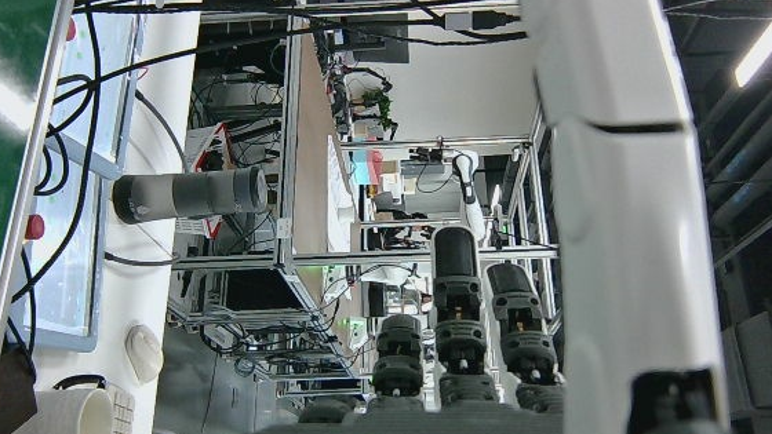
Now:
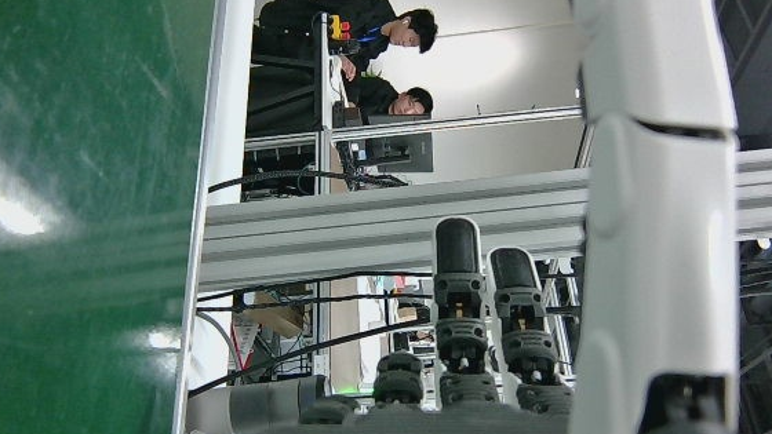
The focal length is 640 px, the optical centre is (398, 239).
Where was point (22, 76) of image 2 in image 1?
out of view
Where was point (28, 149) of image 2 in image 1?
out of view
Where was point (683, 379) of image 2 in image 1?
on the gripper
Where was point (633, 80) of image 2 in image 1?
moved
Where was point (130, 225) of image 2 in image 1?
out of view
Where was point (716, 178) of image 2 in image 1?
moved
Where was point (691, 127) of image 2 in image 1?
moved
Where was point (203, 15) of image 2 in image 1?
out of view
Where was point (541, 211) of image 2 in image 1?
out of view
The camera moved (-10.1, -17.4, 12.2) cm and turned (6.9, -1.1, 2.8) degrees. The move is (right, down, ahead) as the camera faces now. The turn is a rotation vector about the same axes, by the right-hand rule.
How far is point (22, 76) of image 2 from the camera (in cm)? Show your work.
Same point in image 1: out of view, so can't triangulate
Estimated depth ≈ 19.5 cm
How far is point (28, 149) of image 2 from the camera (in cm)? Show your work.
Same point in image 1: out of view, so can't triangulate
Estimated depth ≈ 19.4 cm
